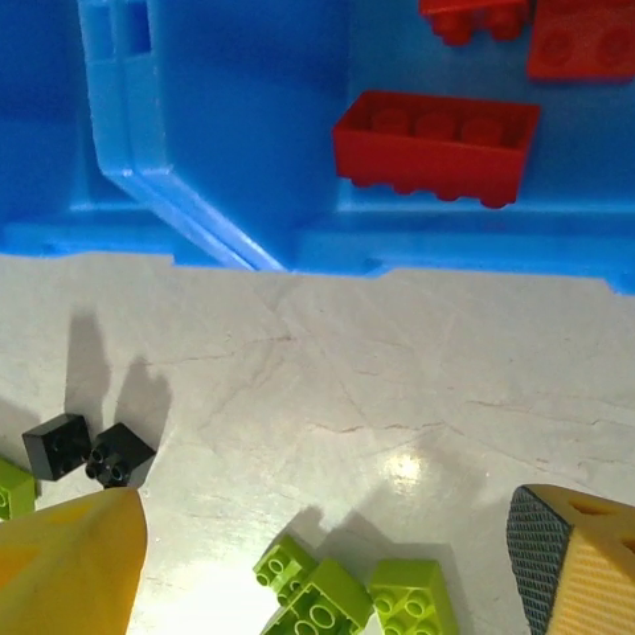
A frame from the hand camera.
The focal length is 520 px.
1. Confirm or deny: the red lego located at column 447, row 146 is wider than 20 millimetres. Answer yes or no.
Yes
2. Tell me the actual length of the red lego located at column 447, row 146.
65 millimetres
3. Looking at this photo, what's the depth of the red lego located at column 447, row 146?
166 millimetres
